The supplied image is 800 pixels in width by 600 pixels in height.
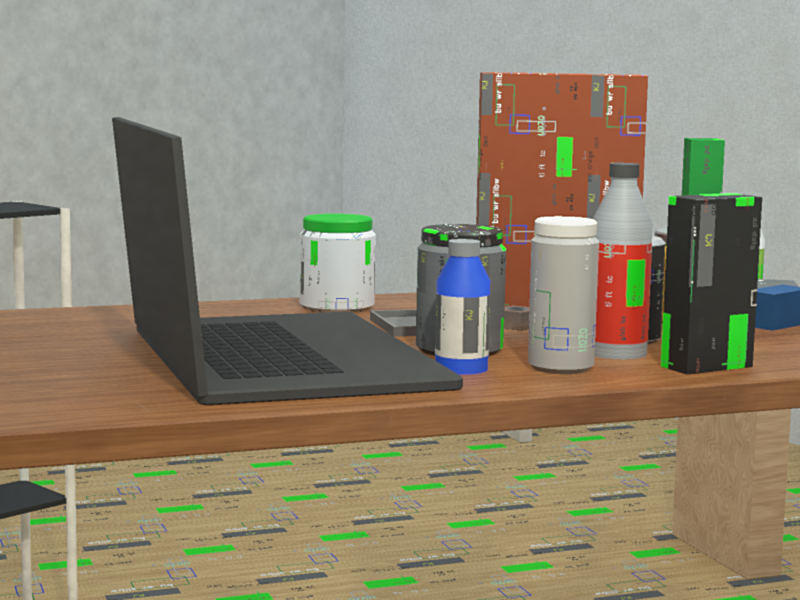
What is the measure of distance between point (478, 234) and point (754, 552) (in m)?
2.29

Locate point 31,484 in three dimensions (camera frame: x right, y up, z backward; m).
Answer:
(-0.779, -0.390, -3.135)

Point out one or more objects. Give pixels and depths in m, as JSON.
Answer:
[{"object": "box", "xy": [711, 282], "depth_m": 1.417}, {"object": "laptop", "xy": [240, 342], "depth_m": 1.474}]

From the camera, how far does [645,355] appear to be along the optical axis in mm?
1505

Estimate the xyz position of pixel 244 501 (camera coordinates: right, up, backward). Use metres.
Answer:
(-0.427, -0.554, -4.075)

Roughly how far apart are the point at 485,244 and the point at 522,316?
0.19m

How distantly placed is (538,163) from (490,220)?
83 mm

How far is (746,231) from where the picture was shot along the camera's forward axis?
56.26 inches

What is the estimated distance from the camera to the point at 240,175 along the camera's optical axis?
5728mm

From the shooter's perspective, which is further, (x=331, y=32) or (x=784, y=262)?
(x=331, y=32)

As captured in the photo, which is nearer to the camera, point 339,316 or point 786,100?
point 339,316

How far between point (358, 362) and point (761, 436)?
2274 millimetres

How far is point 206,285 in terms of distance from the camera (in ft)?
18.62

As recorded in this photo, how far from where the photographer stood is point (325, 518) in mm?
3938

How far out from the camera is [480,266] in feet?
4.61

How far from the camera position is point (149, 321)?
4.869 feet

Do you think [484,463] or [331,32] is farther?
[331,32]

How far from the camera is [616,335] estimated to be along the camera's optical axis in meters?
1.49
